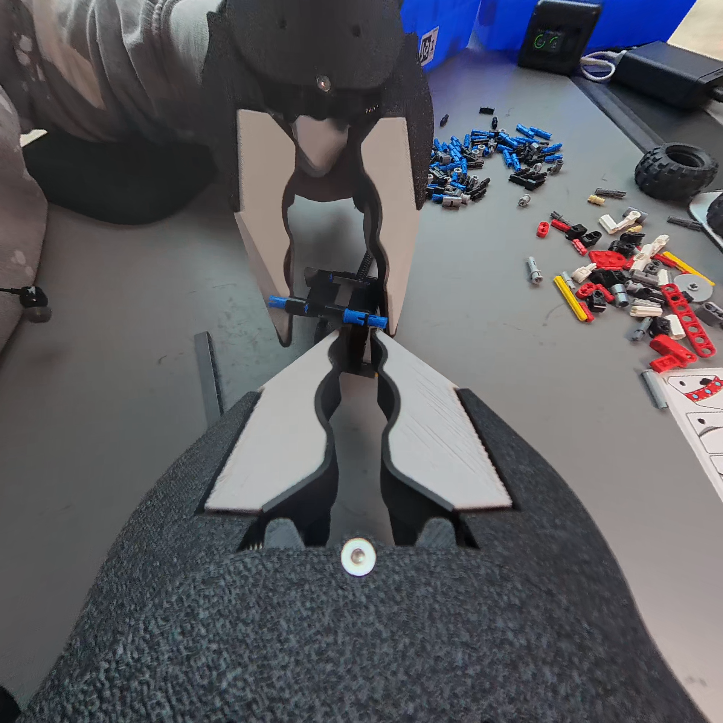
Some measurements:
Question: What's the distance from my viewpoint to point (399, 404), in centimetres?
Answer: about 9.3 cm

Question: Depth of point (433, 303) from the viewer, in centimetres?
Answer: about 21.9 cm

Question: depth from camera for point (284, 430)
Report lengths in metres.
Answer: about 0.081 m

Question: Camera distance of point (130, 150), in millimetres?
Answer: about 281 mm

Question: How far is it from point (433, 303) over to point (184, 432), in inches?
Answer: about 7.1 in

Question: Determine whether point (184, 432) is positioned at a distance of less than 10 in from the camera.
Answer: yes

